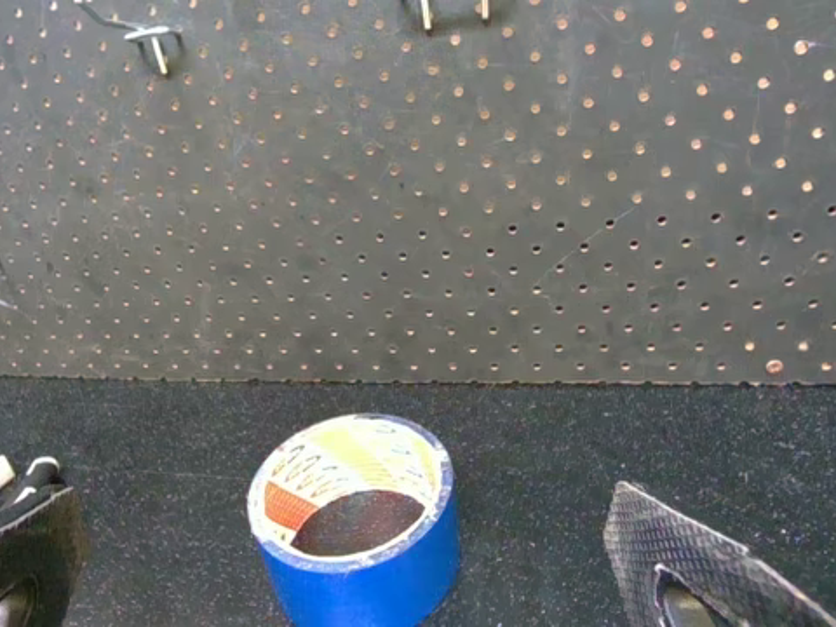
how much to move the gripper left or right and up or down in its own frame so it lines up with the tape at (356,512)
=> Shift 0.3cm to the right and 15.7cm down.
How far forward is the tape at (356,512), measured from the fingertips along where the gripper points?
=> 14.1cm more.
